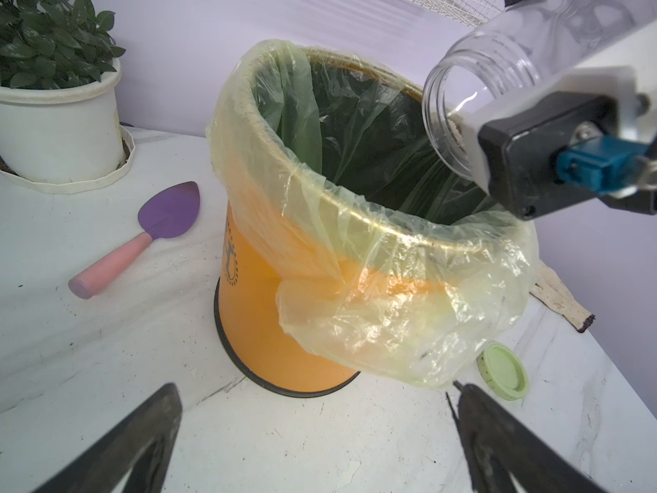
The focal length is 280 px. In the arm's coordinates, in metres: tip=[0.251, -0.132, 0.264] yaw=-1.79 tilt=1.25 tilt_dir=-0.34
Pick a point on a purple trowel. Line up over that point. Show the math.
Purple trowel: pixel (170, 211)
Spot straight below the gripper: (240, 478)
Error right in the picture ≈ -0.159 m
Error up in the picture ≈ 0.282 m
Picture right, in the arm's axes = (cos(yaw), sin(yaw)) = (cos(-1.79), sin(-1.79)) = (-0.217, -0.976)
Picture up, in the arm's axes = (-sin(yaw), cos(yaw)) = (0.976, -0.217)
Move = error right × picture right + error up × picture up = -0.159 × (-0.217, -0.976) + 0.282 × (0.976, -0.217) = (0.310, 0.094) m
Goal = tip + move = (0.251, -0.132) + (0.310, 0.094) = (0.561, -0.038) m
Distance to move = √(0.310² + 0.094²) = 0.324 m
Lined up already (within 0.02 m)? 0.324 ≥ 0.02, so no
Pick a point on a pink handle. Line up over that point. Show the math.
Pink handle: pixel (99, 274)
Spot straight below the gripper: (240, 478)
Error right in the picture ≈ -0.186 m
Error up in the picture ≈ 0.155 m
Picture right, in the arm's axes = (cos(yaw), sin(yaw)) = (cos(-1.79), sin(-1.79)) = (-0.217, -0.976)
Picture up, in the arm's axes = (-sin(yaw), cos(yaw)) = (0.976, -0.217)
Move = error right × picture right + error up × picture up = -0.186 × (-0.217, -0.976) + 0.155 × (0.976, -0.217) = (0.192, 0.148) m
Goal = tip + move = (0.251, -0.132) + (0.192, 0.148) = (0.443, 0.016) m
Distance to move = √(0.192² + 0.148²) = 0.242 m
Lined up already (within 0.02 m)? 0.242 ≥ 0.02, so no
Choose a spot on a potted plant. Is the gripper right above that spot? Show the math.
Potted plant: pixel (25, 55)
Spot straight below the gripper: (240, 478)
Error right in the picture ≈ -0.286 m
Error up in the picture ≈ 0.285 m
Picture right, in the arm's axes = (cos(yaw), sin(yaw)) = (cos(-1.79), sin(-1.79)) = (-0.217, -0.976)
Picture up, in the arm's axes = (-sin(yaw), cos(yaw)) = (0.976, -0.217)
Move = error right × picture right + error up × picture up = -0.286 × (-0.217, -0.976) + 0.285 × (0.976, -0.217) = (0.340, 0.217) m
Goal = tip + move = (0.251, -0.132) + (0.340, 0.217) = (0.591, 0.085) m
Distance to move = √(0.340² + 0.217²) = 0.403 m
Lined up (within 0.02 m)? 0.403 ≥ 0.02, so no
